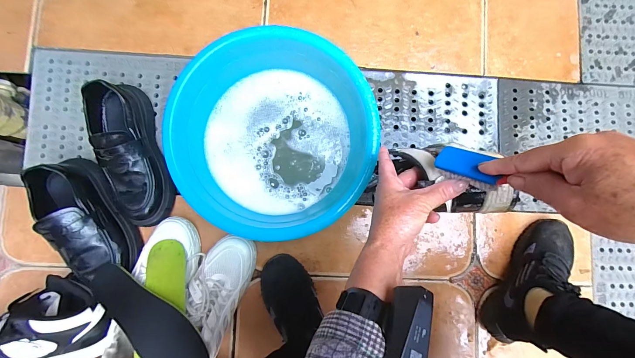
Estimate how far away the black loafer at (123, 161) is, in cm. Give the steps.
Endpoints: (106, 81), (146, 226)
Actual size ≈ 29.0 cm
Apparent size = sqrt((146 - 106)^2 + (226 - 81)^2) = 150 px
Focal length ≈ 280 px
Distance = focal length * actual size / apparent size = 280 * 29.0 / 150 = 54.1 cm
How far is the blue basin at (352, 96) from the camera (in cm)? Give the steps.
Endpoints: (162, 133), (380, 133)
Actual size ≈ 40.5 cm
Apparent size = 380 - 162 = 218 px
Distance = focal length * actual size / apparent size = 280 * 40.5 / 218 = 52.0 cm
